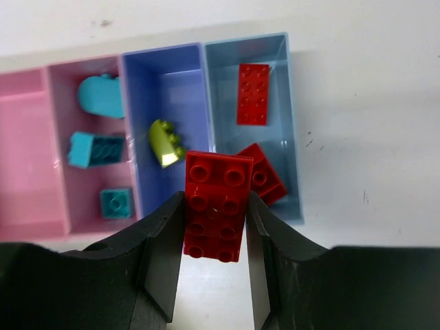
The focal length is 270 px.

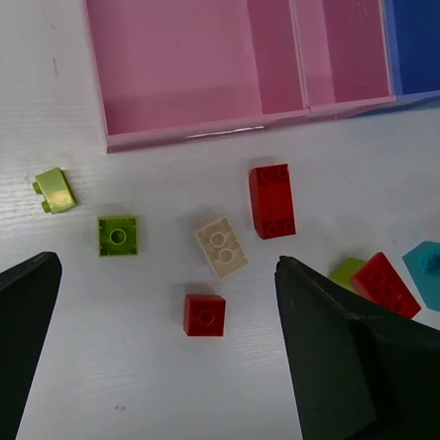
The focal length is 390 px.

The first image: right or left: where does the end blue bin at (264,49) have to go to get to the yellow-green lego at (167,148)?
left
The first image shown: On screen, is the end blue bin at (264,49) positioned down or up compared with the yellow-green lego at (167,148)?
up
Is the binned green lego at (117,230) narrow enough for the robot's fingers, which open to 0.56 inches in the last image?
No
